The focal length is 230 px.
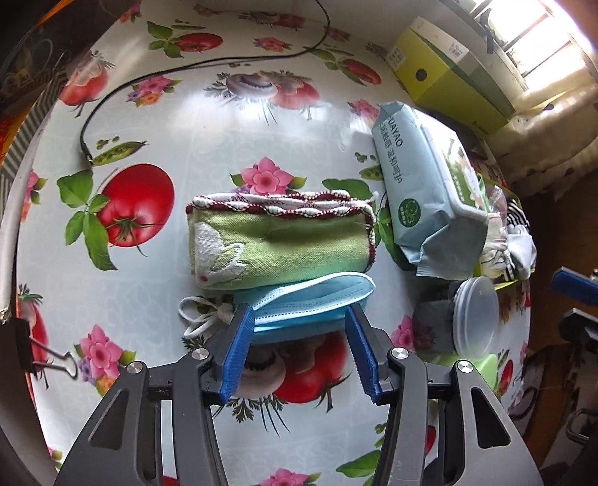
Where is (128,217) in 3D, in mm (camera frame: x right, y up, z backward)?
(-123, 24, -133)

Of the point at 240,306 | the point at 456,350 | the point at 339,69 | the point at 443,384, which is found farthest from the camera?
the point at 339,69

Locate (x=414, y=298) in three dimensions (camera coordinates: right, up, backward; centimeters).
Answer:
(10.6, -4.4, -18.8)

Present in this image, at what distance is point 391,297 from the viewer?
18.1 centimetres

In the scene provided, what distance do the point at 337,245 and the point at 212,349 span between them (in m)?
0.09

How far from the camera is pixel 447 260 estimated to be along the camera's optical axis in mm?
170

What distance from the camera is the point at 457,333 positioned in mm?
129

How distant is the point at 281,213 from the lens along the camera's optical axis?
0.12 metres

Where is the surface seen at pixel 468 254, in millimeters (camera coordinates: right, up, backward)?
(161, -3, -174)

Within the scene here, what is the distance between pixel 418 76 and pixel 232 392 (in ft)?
1.46

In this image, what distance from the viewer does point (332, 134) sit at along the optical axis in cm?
20.3

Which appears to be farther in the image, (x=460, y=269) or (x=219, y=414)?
(x=460, y=269)

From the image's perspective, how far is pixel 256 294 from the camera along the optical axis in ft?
0.41

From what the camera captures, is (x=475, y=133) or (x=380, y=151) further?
(x=475, y=133)

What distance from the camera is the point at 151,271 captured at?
13.2 cm

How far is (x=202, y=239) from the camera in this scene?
11.3 centimetres

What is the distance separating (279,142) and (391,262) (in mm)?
142

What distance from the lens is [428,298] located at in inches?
7.42

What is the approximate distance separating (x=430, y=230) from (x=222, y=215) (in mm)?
148

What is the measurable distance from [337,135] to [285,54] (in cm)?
15.8

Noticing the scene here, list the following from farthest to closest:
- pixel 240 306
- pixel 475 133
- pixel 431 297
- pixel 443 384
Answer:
pixel 475 133 → pixel 431 297 → pixel 240 306 → pixel 443 384

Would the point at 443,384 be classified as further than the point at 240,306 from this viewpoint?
No

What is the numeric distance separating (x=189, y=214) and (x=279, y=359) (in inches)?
4.30
